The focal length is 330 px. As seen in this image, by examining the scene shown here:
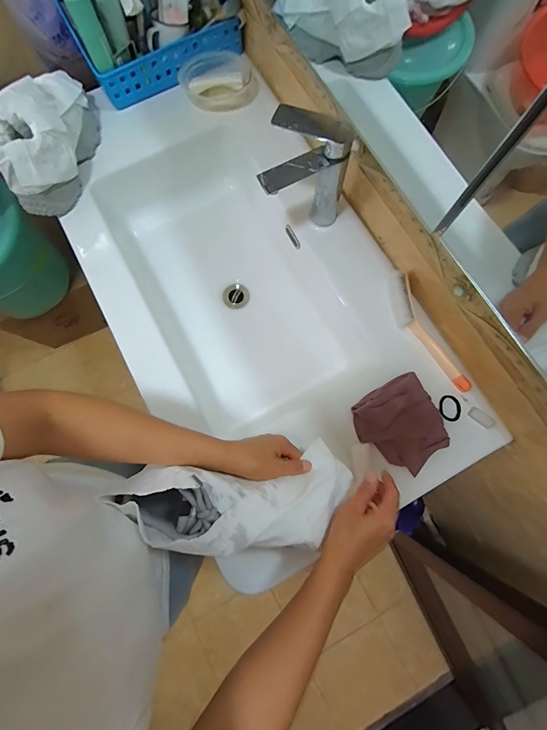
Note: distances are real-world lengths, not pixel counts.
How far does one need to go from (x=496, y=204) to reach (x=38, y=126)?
1819mm

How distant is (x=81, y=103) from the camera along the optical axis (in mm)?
623

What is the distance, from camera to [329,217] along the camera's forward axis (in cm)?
61.5

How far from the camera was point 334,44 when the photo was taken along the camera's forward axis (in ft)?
2.15

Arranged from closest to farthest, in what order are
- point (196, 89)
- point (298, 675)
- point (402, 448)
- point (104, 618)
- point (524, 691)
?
1. point (104, 618)
2. point (298, 675)
3. point (402, 448)
4. point (196, 89)
5. point (524, 691)

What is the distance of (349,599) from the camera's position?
122.1 cm

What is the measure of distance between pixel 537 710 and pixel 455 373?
4.595 ft

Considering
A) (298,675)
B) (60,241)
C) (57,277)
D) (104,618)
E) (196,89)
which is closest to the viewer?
(104,618)

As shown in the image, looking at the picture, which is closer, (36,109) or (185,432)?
(185,432)

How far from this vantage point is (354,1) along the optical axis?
599 mm

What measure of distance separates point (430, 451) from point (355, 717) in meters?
1.22

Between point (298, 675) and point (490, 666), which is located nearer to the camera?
point (298, 675)

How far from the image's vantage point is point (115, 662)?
0.25m

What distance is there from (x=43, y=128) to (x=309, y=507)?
0.72 metres

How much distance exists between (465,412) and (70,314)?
1264 mm

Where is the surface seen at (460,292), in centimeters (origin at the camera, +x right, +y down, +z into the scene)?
(27.1, -10.5, 47.8)

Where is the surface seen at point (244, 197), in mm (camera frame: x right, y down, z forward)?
(-72, -410, 808)

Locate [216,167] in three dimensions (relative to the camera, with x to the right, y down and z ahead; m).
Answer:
(-0.131, -0.451, 0.754)

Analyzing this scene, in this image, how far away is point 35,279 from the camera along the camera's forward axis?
0.92 m

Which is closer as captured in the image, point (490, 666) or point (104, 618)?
point (104, 618)

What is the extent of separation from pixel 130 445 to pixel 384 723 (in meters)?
1.47

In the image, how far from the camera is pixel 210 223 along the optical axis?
81.7cm

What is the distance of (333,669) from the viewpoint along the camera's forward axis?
115.7 centimetres
